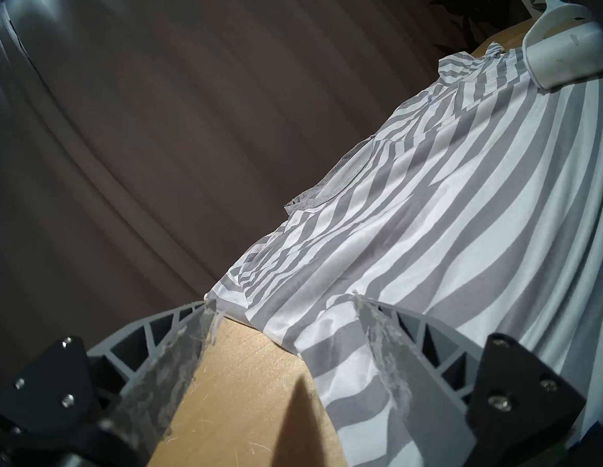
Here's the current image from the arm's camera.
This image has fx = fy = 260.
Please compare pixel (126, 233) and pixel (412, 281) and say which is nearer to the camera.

pixel (412, 281)

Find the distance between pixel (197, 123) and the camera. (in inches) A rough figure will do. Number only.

36

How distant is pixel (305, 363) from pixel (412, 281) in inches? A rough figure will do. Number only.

3

